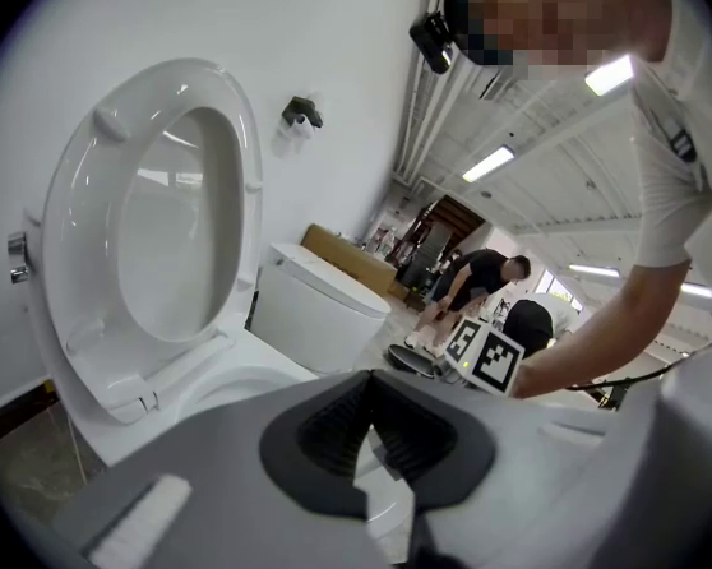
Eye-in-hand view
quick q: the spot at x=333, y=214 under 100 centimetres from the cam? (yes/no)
No.

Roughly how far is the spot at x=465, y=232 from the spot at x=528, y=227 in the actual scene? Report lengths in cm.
Approximately 142.3 centimetres.

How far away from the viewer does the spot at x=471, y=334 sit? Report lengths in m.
Approximately 0.203 metres.

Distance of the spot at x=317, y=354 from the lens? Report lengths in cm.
Approximately 94.1 centimetres.

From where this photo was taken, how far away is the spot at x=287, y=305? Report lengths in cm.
Approximately 89.2 centimetres.

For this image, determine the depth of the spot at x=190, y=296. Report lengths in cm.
Approximately 27.5 centimetres.

